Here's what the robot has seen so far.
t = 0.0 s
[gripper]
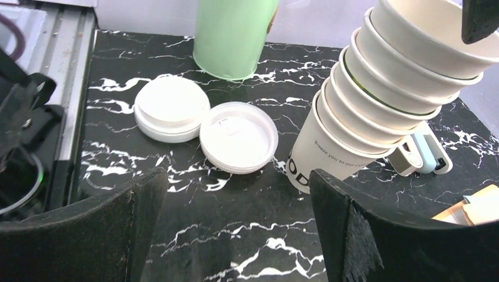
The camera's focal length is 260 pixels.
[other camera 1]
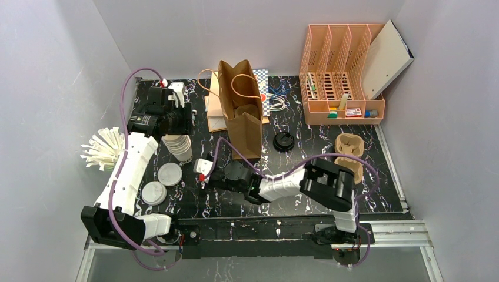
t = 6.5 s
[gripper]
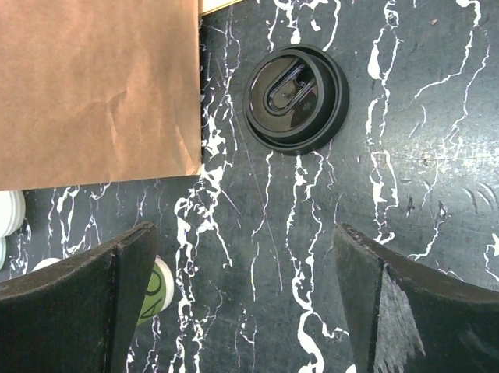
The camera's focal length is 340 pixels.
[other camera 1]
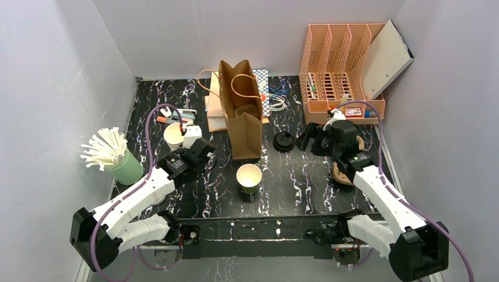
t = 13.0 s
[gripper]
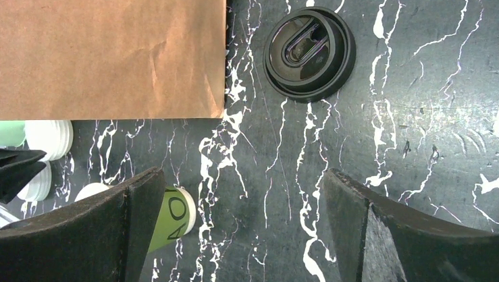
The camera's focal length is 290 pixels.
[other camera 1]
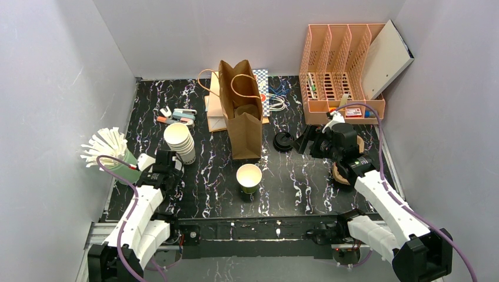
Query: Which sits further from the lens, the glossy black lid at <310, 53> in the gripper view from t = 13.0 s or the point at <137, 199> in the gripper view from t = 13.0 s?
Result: the glossy black lid at <310, 53> in the gripper view from t = 13.0 s
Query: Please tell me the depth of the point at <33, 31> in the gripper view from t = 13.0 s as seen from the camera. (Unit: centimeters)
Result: 17.9 cm
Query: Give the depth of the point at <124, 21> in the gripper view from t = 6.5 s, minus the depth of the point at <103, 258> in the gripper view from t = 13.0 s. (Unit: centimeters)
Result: 15.9 cm
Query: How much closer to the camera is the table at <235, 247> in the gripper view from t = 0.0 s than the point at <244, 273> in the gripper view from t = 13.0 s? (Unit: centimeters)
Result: 6.9 cm
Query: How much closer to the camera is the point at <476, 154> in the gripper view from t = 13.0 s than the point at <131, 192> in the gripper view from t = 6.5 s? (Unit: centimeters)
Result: 17.8 cm
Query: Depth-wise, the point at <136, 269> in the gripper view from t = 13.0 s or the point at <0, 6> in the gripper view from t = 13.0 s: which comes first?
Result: the point at <136, 269> in the gripper view from t = 13.0 s
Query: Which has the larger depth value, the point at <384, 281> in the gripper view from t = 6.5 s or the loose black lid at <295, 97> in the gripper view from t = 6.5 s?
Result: the loose black lid at <295, 97> in the gripper view from t = 6.5 s
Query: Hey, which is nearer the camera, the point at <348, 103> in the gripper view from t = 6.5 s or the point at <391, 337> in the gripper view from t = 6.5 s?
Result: the point at <391, 337> in the gripper view from t = 6.5 s
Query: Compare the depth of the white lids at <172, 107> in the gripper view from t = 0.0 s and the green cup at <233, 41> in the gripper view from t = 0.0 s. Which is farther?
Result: the green cup
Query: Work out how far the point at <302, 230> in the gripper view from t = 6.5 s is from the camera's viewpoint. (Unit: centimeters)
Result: 28.8 cm
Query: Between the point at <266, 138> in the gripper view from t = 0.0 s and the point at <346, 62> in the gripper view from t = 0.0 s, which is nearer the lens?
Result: the point at <346, 62> in the gripper view from t = 0.0 s
